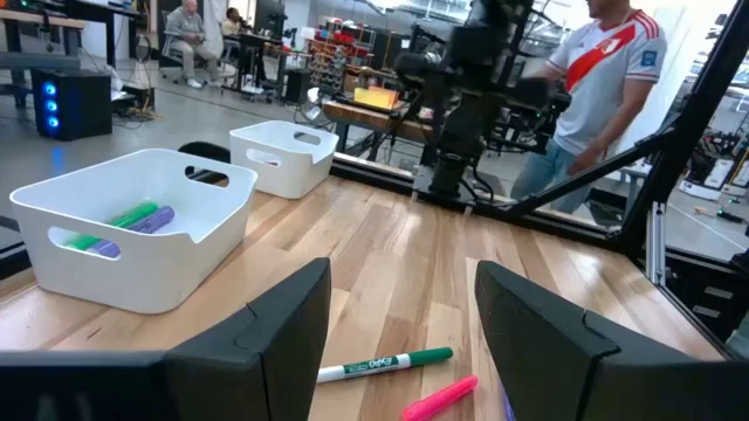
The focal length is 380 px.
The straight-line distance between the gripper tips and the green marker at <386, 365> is 23.3 cm.
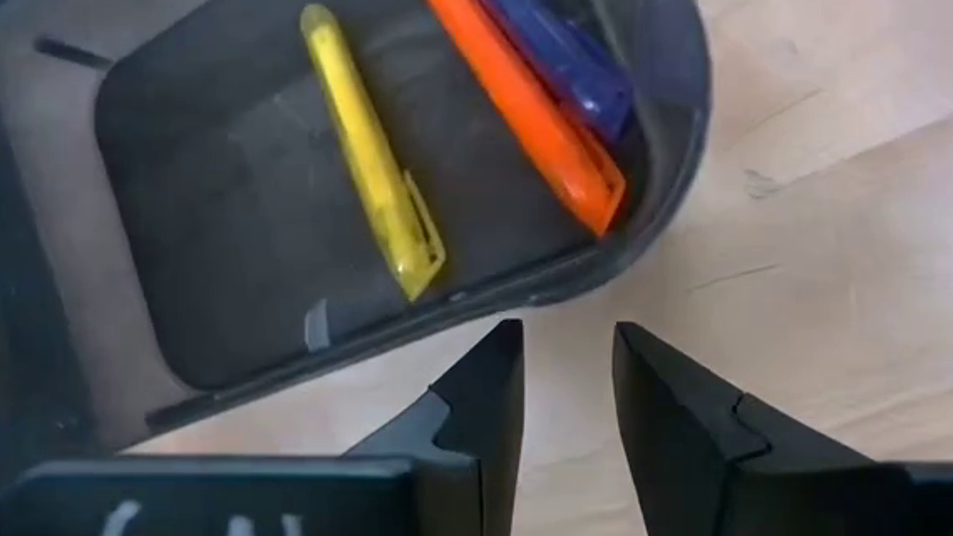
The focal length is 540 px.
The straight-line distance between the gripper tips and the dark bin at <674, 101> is 7.0 cm.
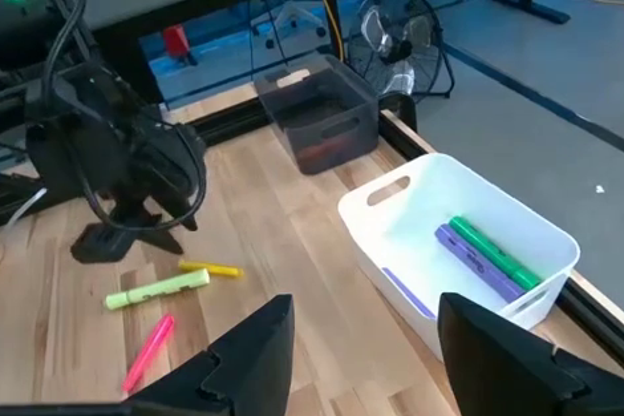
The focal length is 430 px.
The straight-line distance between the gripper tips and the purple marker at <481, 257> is 35.1 cm.
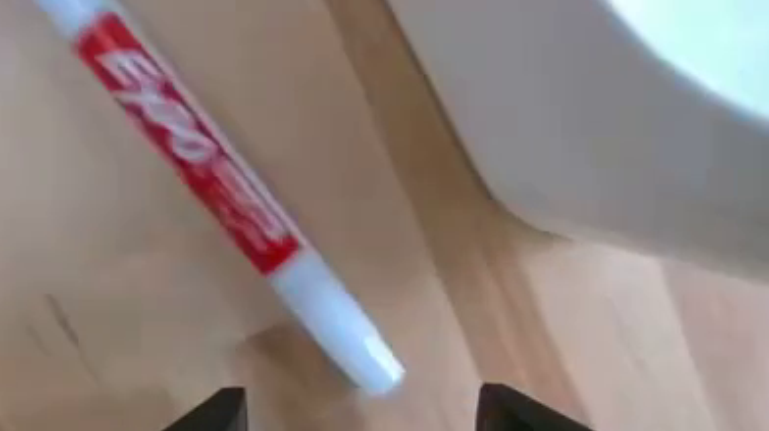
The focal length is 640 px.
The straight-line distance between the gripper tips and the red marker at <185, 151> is 5.5 cm.
